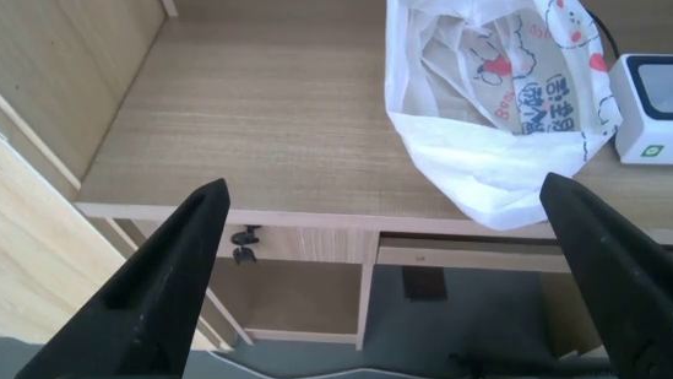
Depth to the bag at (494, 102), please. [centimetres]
47.9 cm

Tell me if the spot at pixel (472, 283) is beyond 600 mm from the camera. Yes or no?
Yes

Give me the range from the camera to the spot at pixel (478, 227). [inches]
15.6 in

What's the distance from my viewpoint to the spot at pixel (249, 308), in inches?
35.6 in

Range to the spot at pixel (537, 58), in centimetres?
48.9 cm

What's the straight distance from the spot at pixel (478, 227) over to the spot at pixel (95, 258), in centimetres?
46.4 cm

